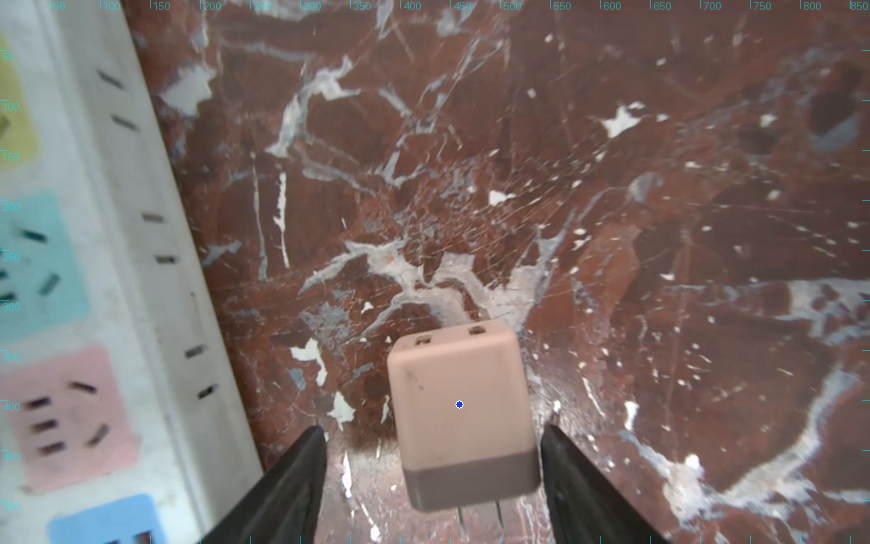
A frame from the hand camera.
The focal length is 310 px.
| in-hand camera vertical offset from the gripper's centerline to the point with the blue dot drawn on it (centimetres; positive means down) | -1.3 |
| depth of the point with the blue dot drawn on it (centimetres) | 9.2 |
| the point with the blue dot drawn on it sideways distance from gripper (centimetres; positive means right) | 0.8 |
